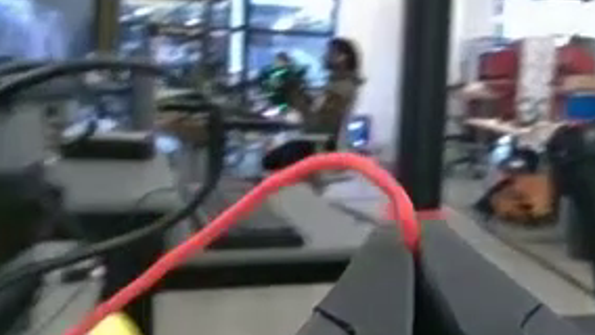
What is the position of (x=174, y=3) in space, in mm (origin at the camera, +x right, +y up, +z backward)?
(-932, 1270, -5256)

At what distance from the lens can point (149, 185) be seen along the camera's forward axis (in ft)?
3.611

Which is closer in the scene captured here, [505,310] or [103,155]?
[505,310]

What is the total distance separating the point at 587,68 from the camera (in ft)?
18.259

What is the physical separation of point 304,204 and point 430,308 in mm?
1210

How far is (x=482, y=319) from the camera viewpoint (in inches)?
2.79

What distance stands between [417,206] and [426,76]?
11.1 cm

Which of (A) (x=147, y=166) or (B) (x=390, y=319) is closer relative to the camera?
(B) (x=390, y=319)

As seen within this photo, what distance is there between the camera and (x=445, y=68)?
565mm

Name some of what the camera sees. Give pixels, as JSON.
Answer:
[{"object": "cord", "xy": [225, 225]}]

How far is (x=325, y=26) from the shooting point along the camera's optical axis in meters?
5.391

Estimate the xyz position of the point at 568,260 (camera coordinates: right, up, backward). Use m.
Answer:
(1.686, -0.577, -4.118)

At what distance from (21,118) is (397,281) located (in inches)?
11.21

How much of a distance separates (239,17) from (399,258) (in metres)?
5.392

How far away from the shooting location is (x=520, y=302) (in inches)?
2.90

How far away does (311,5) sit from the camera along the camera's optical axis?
5.389 meters

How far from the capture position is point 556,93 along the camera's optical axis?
18.157 ft
